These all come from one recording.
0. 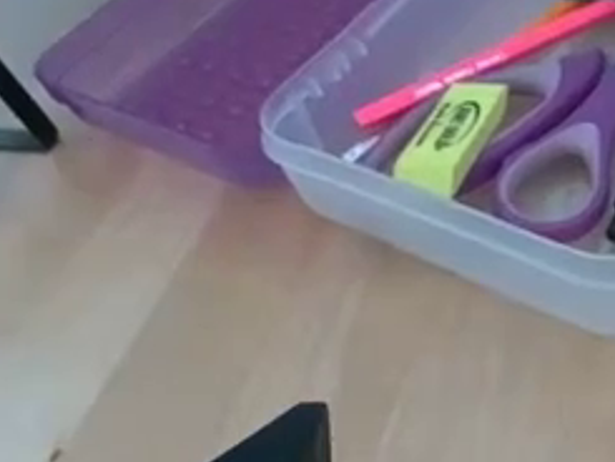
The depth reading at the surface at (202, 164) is 0.302 m.
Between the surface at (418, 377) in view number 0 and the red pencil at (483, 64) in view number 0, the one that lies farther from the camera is the red pencil at (483, 64) in view number 0.
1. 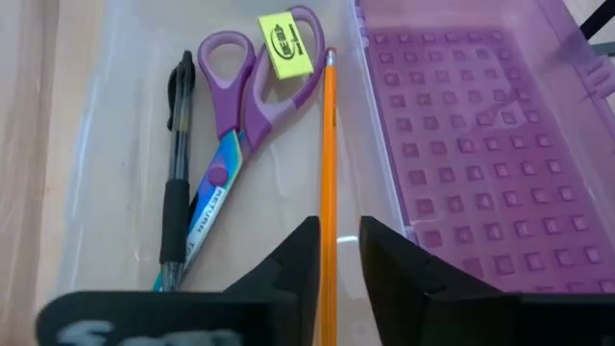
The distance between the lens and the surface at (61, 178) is 0.159 m.
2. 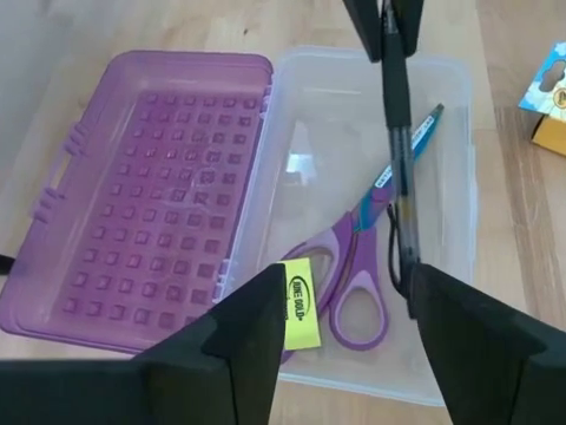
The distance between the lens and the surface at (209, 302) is 0.242 m.
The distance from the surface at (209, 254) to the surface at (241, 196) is 0.045 m.
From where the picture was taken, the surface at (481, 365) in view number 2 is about 0.067 m away.
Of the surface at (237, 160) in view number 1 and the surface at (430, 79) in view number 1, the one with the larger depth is the surface at (430, 79) in view number 1.
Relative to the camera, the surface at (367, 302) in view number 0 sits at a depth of 0.240 m.
